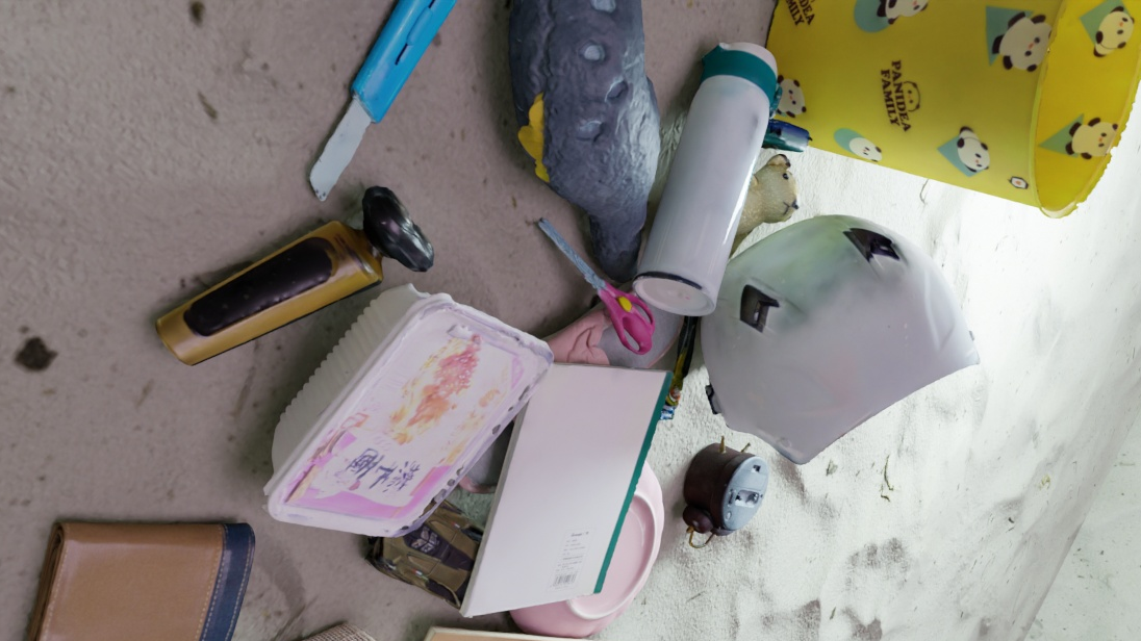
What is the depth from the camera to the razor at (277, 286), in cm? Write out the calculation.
Opposite edges: (179, 360), (411, 216)
Physical span across the view ≈ 15.8 cm
Span in the image = sqrt((411 - 179)^2 + (360 - 216)^2) = 273 px
Focal length ≈ 960 px
Depth = focal length * physical span / span in the image = 960 * 15.8 / 273 = 55.6 cm
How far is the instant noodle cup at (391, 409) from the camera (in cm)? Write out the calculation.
Opposite edges: (481, 310), (308, 527)
Physical span across the view ≈ 17.6 cm
Span in the image = sqrt((481 - 308)^2 + (527 - 310)^2) = 278 px
Depth = focal length * physical span / span in the image = 960 * 17.6 / 278 = 60.8 cm
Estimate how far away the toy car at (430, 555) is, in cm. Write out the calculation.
Opposite edges: (368, 539), (466, 585)
Physical span across the view ≈ 8.3 cm
Span in the image = sqrt((466 - 368)^2 + (585 - 539)^2) = 108 px
Depth = focal length * physical span / span in the image = 960 * 8.3 / 108 = 73.8 cm
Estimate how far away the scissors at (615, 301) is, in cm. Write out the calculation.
Opposite edges: (545, 219), (644, 355)
Physical span across the view ≈ 12.9 cm
Span in the image = sqrt((644 - 545)^2 + (355 - 219)^2) = 168 px
Depth = focal length * physical span / span in the image = 960 * 12.9 / 168 = 73.7 cm
